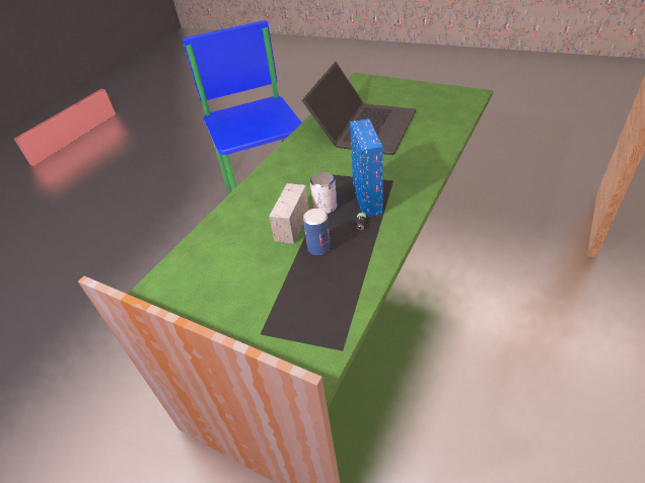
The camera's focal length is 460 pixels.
Work out how far the laptop at 347,106 is from the camera's viewpoint. (in feet) Just the number. 5.9
Is it point 533,249 or the can at 316,231 that's closer to the camera? can at 316,231
Point 364,260 — depth, in feet? Just the number. 4.1
How much distance separates the camera from the box at 289,213, in feet? Just the number. 4.2
What's the z-distance of point 187,213 from the camera, in feet? Just the number. 8.5
